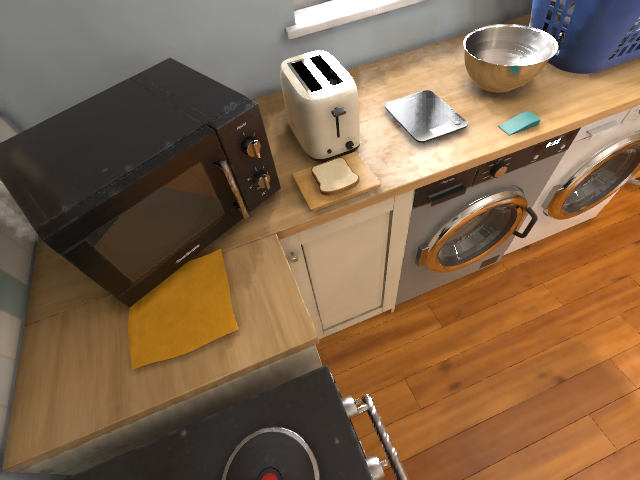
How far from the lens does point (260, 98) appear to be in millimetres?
1214

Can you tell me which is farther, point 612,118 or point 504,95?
point 612,118

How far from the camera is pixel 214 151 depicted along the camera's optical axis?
69.5 centimetres

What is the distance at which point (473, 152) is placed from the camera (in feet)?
3.092

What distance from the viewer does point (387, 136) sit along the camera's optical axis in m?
1.020

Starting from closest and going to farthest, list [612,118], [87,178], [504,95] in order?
[87,178]
[504,95]
[612,118]

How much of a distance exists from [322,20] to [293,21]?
93 mm

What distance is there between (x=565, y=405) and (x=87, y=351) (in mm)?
1645

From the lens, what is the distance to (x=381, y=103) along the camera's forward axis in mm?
1122

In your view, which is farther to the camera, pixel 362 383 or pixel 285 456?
pixel 362 383

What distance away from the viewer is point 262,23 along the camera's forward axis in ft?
3.462

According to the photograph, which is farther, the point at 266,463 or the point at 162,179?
the point at 162,179

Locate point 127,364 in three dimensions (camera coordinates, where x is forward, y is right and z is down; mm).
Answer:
(685, -386, 250)

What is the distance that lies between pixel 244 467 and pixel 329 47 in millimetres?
1226

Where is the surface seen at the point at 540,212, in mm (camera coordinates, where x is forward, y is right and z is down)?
(1521, 982, -122)

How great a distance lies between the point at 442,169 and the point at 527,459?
1146 millimetres

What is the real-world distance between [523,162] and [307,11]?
87.4 cm

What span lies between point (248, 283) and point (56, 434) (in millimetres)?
434

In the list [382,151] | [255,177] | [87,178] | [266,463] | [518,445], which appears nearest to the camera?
[266,463]

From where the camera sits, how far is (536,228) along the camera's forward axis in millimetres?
1643

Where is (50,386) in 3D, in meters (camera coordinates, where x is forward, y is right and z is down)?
(0.675, -0.532, 0.289)

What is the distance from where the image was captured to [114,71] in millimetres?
1004

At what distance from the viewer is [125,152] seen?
65.2 centimetres
